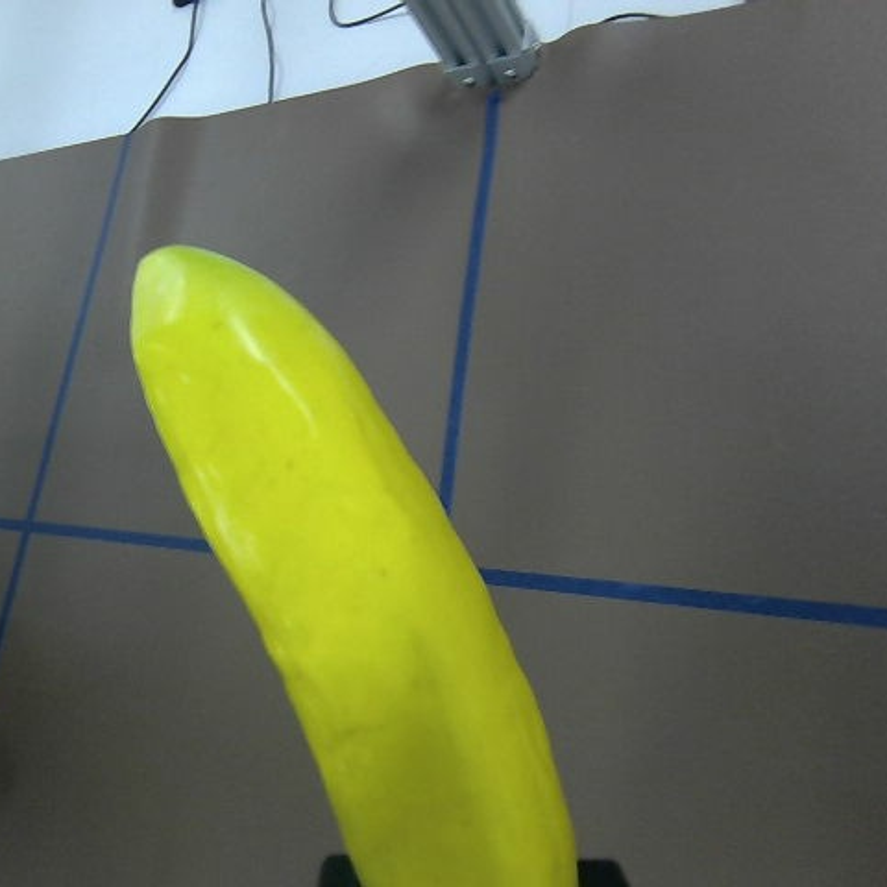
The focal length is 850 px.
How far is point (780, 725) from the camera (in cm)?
44.2
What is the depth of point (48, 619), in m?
0.691
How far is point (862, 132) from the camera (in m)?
0.505
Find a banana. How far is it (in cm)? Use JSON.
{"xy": [326, 525], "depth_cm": 12.7}
